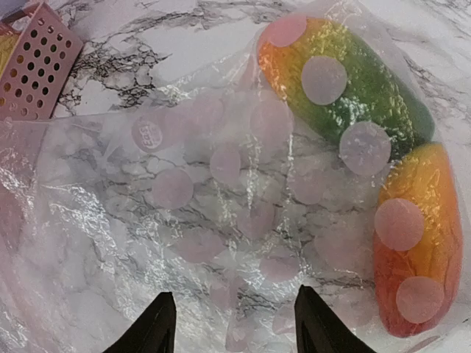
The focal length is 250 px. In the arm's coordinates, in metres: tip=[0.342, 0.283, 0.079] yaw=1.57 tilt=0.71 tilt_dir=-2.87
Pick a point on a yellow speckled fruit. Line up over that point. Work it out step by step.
Yellow speckled fruit: pixel (421, 179)
Where the gripper would land: (256, 273)
Error right in the picture ≈ 0.086 m
Error up in the picture ≈ 0.047 m
Picture right, in the arm's axes = (cos(yaw), sin(yaw)) = (cos(1.57), sin(1.57)) = (0.001, 1.000)
Picture up, in the arm's axes = (-sin(yaw), cos(yaw)) = (-1.000, 0.001)
Move = error right × picture right + error up × picture up = 0.086 × (0.001, 1.000) + 0.047 × (-1.000, 0.001) = (-0.047, 0.086) m
New position = tip + move = (0.342, 0.283) + (-0.047, 0.086) = (0.295, 0.369) m
Distance to move = √((-0.047)² + 0.086²) = 0.098 m
Lined up already (within 0.02 m)? 0.098 ≥ 0.02, so no
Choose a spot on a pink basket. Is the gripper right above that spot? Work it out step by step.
Pink basket: pixel (46, 51)
Where the gripper would land: (256, 273)
Error right in the picture ≈ -0.200 m
Error up in the picture ≈ 0.199 m
Picture right, in the arm's axes = (cos(yaw), sin(yaw)) = (cos(1.57), sin(1.57)) = (0.001, 1.000)
Picture up, in the arm's axes = (-sin(yaw), cos(yaw)) = (-1.000, 0.001)
Move = error right × picture right + error up × picture up = -0.200 × (0.001, 1.000) + 0.199 × (-1.000, 0.001) = (-0.199, -0.200) m
New position = tip + move = (0.342, 0.283) + (-0.199, -0.200) = (0.143, 0.083) m
Distance to move = √((-0.199)² + (-0.200)²) = 0.282 m
Lined up (within 0.02 m)? 0.282 ≥ 0.02, so no
